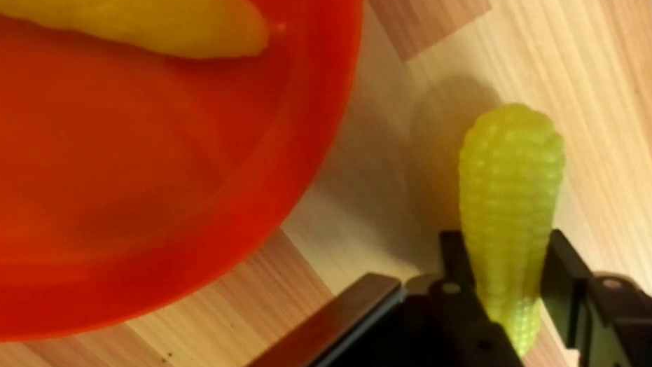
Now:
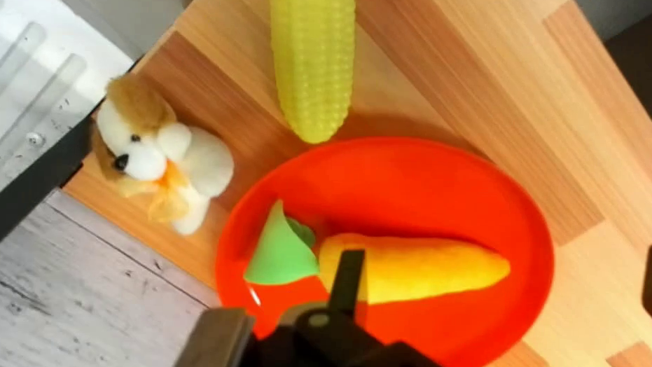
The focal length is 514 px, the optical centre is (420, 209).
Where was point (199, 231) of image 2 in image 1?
out of view
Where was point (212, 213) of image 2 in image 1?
out of view
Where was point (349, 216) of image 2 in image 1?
out of view
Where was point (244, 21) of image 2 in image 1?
out of view
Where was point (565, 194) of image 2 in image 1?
out of view
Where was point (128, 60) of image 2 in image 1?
out of view
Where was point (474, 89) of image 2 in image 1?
out of view
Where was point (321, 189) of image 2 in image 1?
out of view
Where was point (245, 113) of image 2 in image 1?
out of view
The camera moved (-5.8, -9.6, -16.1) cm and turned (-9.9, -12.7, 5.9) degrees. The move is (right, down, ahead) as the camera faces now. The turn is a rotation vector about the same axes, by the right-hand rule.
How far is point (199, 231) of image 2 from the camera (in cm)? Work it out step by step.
Same point in image 1: out of view, so can't triangulate
Estimated depth ≈ 28.2 cm
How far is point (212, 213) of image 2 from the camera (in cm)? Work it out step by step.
Same point in image 1: out of view, so can't triangulate
Estimated depth ≈ 27.6 cm
